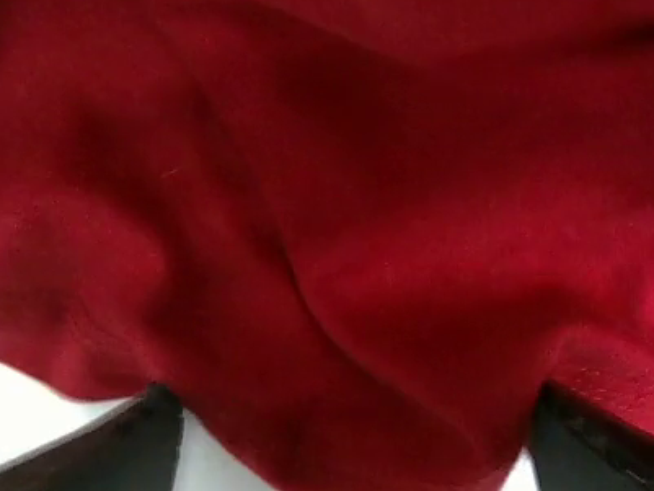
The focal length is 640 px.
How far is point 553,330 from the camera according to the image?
0.402 ft

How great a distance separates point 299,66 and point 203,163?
0.026 metres

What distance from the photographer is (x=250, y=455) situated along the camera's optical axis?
142 millimetres

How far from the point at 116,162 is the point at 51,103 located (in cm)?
1.5

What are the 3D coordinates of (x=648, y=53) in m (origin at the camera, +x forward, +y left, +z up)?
(0.115, -0.058, 0.035)

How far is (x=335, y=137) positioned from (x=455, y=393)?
0.184 ft

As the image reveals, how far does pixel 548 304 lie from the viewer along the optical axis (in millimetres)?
123

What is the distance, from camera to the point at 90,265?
0.419ft

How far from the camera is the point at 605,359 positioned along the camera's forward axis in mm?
127

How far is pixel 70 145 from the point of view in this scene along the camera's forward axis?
0.406ft

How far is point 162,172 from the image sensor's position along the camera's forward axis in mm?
127

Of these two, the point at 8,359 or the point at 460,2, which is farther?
the point at 8,359

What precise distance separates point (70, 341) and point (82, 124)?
0.150 ft

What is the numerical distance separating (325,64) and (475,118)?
0.096 ft

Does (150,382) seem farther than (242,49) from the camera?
Yes

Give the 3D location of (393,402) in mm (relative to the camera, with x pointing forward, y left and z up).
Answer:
(133, -14, -33)

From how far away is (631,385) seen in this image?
0.133 m

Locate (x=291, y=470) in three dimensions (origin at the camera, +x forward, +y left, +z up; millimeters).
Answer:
(140, 8, -50)

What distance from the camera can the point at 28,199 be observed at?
123mm

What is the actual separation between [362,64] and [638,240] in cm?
6.3
